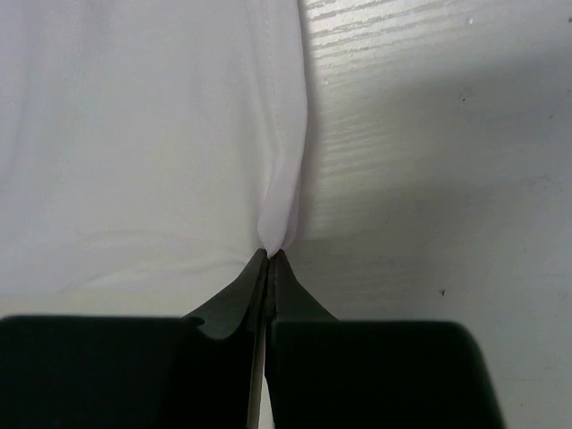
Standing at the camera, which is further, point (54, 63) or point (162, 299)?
point (162, 299)

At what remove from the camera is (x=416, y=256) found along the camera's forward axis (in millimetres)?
137

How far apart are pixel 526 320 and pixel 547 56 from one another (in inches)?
3.74

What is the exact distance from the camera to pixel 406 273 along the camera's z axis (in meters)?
0.14

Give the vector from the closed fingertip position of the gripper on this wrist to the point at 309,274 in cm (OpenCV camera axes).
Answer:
(1.7, 0.7, 0.4)

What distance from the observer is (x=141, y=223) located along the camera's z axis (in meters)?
0.17

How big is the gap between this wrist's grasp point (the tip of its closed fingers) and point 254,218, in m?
0.02

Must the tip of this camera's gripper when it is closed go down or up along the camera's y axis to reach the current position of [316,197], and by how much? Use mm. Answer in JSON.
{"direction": "up", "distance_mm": 25}

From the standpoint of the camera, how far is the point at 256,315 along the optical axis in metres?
0.08

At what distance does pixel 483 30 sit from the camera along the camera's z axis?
10.5 cm

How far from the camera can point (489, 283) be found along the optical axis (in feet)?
0.44

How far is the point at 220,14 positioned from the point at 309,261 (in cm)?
10.0

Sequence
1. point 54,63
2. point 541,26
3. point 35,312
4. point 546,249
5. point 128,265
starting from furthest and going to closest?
point 35,312, point 128,265, point 54,63, point 546,249, point 541,26

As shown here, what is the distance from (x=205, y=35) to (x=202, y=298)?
0.12m

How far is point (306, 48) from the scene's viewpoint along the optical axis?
11.9cm

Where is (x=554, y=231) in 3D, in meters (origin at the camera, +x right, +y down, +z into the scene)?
(0.094, 0.004, 0.121)

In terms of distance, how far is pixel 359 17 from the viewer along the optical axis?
0.11 meters

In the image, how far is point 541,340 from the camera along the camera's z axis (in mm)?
137

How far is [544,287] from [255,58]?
5.35 inches

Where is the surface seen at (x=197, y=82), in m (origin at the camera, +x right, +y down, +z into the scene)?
(-0.034, -0.053, 0.134)

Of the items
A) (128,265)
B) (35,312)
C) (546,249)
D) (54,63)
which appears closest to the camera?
(546,249)

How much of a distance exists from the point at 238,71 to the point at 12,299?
8.10 inches

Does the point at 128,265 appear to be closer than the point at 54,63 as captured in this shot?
No

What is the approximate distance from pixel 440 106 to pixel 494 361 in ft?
0.35

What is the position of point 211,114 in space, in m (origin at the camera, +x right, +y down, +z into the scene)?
(-0.029, -0.041, 0.137)

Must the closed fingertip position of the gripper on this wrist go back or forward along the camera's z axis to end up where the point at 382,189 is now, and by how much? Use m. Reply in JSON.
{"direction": "back", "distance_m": 0.019}

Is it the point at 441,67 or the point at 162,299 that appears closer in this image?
the point at 441,67
